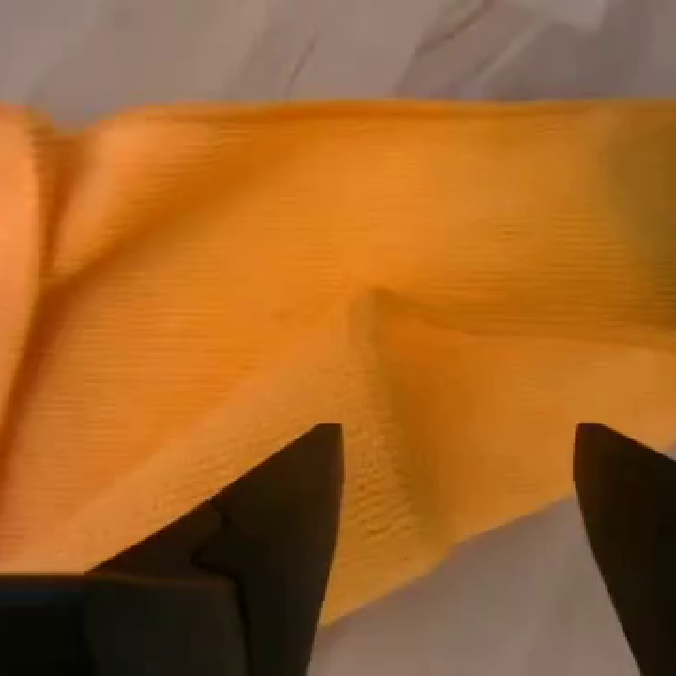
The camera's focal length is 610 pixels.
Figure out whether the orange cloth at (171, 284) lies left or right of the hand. Left for the orange cloth at (171, 284).
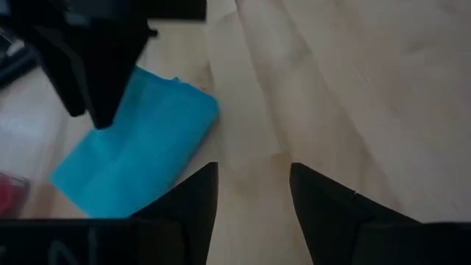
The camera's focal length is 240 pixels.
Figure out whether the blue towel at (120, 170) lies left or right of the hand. Left for the blue towel at (120, 170).
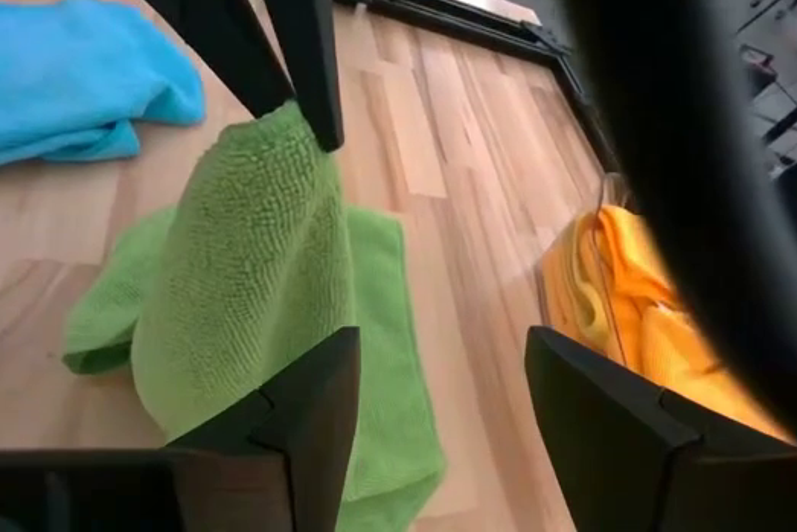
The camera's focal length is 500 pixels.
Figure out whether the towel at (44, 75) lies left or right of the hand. Left for the towel at (44, 75).
